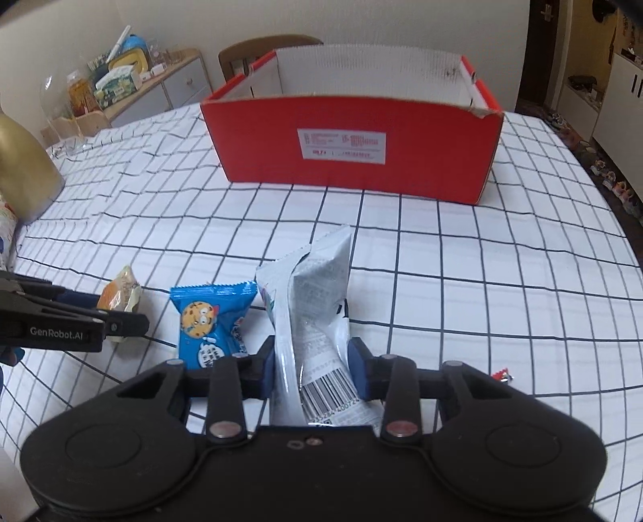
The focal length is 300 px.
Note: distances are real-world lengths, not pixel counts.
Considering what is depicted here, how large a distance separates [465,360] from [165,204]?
0.357m

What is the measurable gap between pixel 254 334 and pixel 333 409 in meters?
0.118

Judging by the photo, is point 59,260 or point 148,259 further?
point 59,260

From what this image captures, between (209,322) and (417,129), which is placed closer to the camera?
(209,322)

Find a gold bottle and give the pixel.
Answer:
(24, 169)

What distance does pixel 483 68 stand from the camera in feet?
2.632

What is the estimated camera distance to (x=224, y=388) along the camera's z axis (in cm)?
7.5

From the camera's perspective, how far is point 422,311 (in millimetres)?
212

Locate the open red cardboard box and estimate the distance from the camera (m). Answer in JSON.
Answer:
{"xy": [354, 145], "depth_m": 0.250}

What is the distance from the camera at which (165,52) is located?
2.714ft

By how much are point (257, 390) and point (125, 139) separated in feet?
2.129

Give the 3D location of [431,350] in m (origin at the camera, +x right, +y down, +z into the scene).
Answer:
(0.081, 0.054, 0.195)

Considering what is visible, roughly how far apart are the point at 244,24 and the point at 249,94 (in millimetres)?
886

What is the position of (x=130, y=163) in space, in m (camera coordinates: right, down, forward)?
(-0.318, -0.190, 0.419)

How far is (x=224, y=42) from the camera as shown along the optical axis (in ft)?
2.873

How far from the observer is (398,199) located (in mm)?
284

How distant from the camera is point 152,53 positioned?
797 mm

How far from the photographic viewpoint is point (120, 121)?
2.036 feet

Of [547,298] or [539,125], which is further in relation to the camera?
[539,125]
